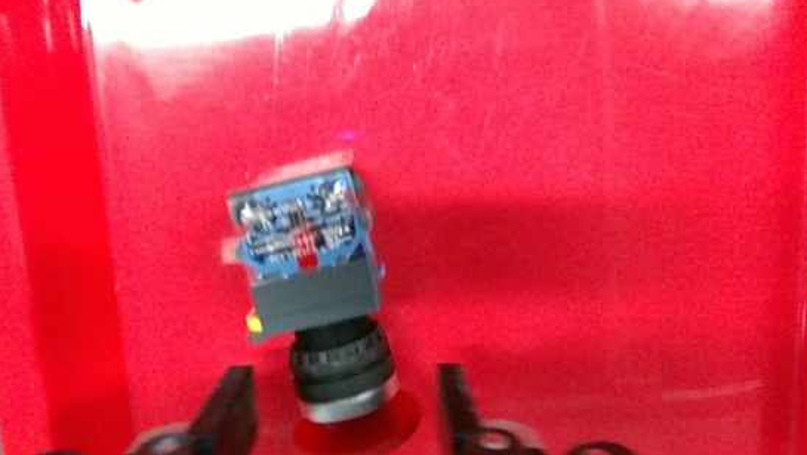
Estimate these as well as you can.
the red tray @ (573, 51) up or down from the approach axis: up
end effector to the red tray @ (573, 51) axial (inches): 0.7
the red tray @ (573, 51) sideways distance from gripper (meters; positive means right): 0.068
